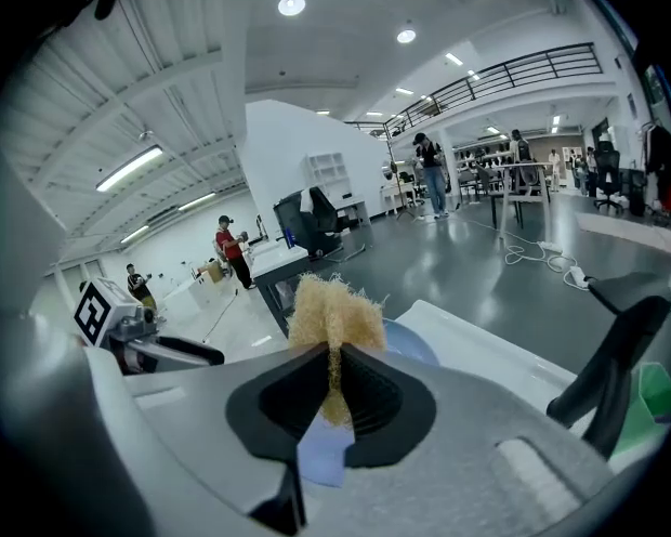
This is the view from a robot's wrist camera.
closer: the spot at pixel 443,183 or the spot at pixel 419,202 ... the spot at pixel 443,183
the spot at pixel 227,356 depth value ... 4.7 feet
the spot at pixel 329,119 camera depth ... 9.9 feet
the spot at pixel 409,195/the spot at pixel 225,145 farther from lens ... the spot at pixel 409,195
